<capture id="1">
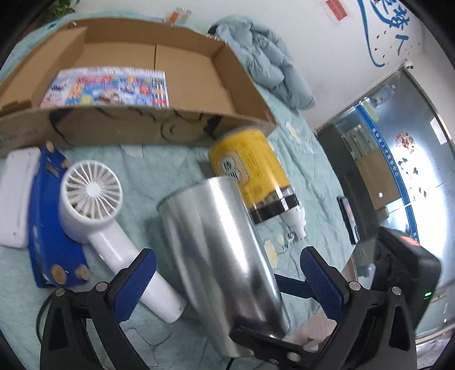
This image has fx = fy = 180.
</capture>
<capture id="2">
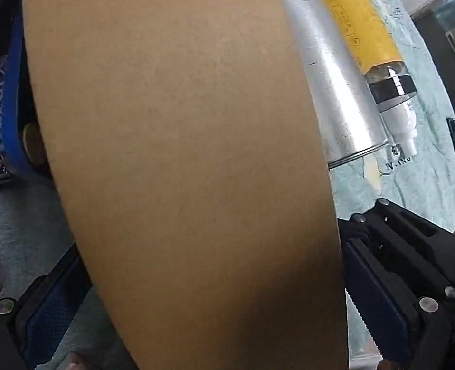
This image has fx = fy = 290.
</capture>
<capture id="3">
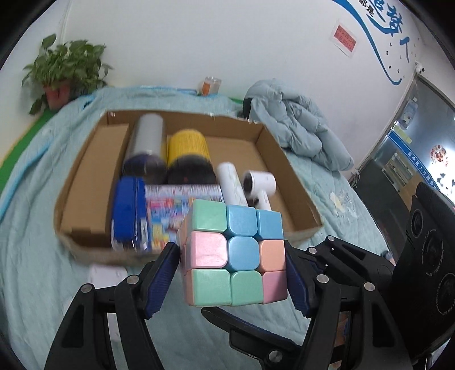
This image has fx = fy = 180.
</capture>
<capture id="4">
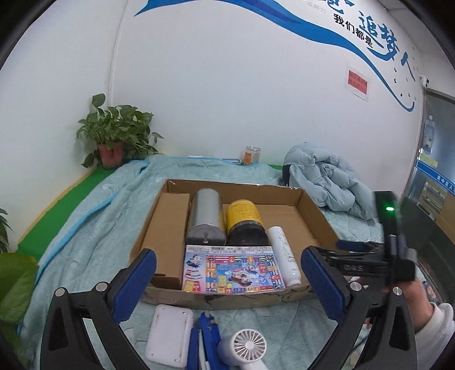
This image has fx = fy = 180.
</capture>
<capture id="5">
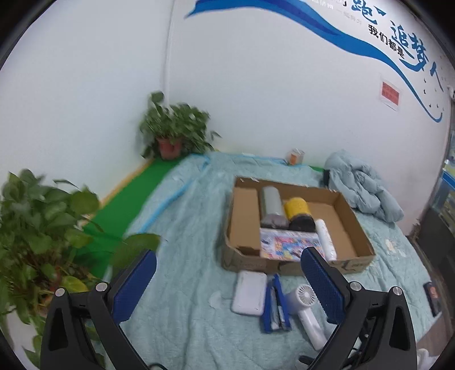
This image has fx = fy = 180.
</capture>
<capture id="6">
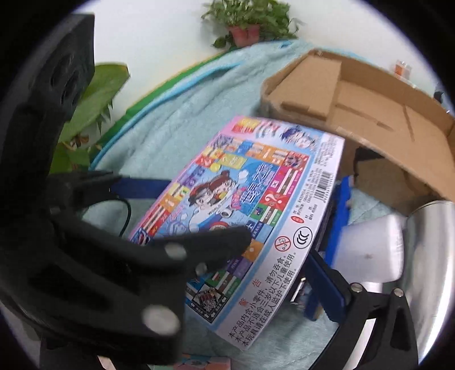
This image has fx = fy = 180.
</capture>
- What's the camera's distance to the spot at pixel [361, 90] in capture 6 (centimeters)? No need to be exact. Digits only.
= 30
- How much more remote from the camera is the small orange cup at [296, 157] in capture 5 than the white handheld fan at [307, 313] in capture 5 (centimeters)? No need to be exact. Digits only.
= 81
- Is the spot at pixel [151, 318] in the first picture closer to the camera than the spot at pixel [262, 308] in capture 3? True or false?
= true
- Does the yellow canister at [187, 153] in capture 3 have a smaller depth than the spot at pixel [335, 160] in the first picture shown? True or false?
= true
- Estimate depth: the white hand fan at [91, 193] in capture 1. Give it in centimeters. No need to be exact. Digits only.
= 12
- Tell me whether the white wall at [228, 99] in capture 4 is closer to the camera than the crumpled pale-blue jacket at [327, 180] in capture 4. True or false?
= false
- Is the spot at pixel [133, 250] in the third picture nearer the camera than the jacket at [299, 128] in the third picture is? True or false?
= true
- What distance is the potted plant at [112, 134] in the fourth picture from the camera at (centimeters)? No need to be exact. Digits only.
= 69
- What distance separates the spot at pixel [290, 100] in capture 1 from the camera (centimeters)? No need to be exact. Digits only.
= 62
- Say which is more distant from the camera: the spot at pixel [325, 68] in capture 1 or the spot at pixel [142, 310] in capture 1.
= spot at pixel [325, 68] in capture 1
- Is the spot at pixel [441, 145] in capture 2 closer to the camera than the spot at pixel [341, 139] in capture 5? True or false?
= true
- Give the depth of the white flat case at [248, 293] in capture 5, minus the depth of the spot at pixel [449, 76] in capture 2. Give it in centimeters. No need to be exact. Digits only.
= -161
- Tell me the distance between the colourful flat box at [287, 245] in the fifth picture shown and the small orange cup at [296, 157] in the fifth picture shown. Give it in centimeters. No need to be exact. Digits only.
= 82
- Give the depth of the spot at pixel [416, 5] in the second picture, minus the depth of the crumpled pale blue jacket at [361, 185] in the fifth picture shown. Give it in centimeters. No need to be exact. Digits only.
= 113
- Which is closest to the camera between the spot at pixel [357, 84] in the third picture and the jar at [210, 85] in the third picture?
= jar at [210, 85] in the third picture
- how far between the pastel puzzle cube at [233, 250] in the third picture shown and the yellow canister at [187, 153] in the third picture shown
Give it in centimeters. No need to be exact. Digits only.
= 27
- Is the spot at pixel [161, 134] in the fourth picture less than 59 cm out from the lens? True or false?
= false
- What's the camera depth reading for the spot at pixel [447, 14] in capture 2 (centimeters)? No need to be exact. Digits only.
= 179
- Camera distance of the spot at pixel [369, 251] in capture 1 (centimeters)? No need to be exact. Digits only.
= 194
